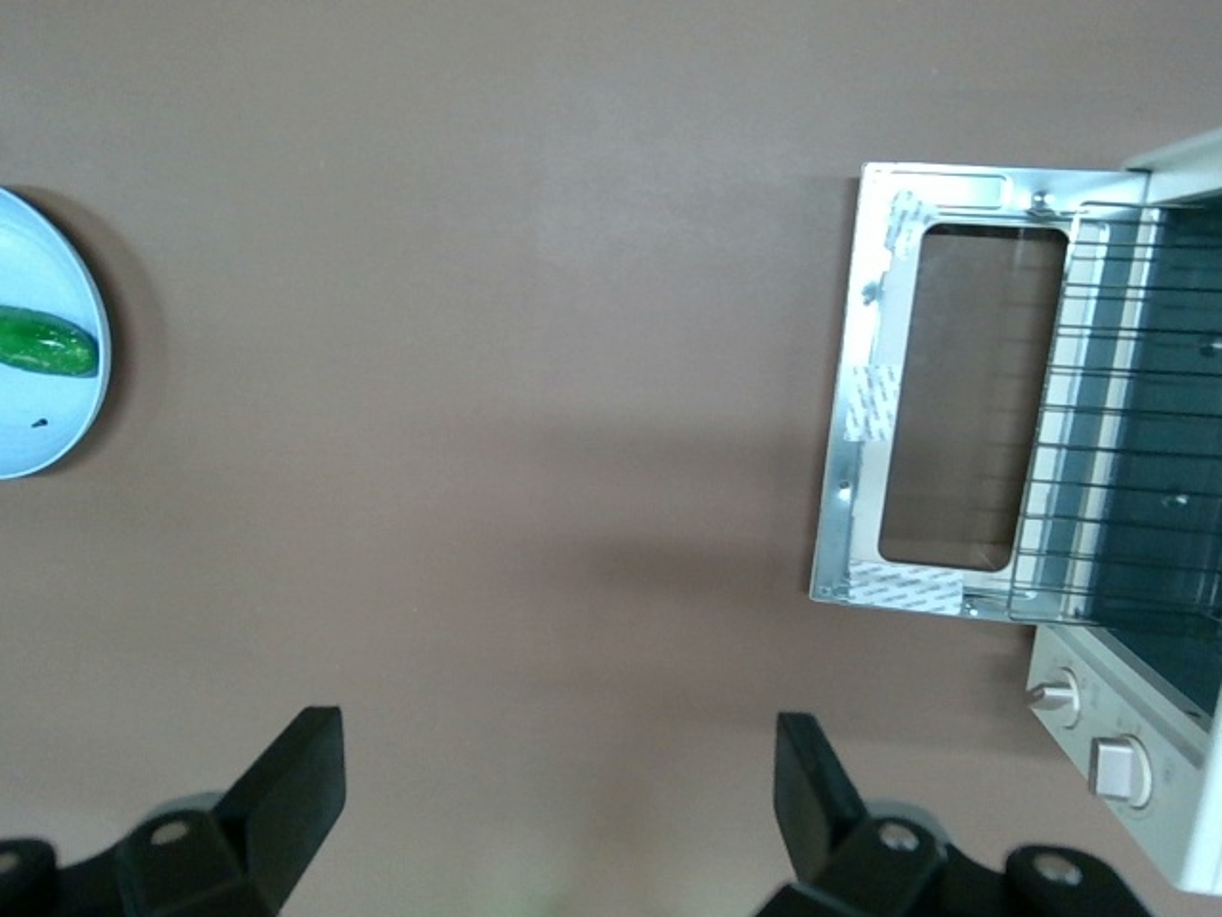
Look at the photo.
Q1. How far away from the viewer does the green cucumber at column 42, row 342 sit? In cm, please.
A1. 53.9 cm

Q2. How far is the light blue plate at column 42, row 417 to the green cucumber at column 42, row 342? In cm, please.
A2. 7.3 cm

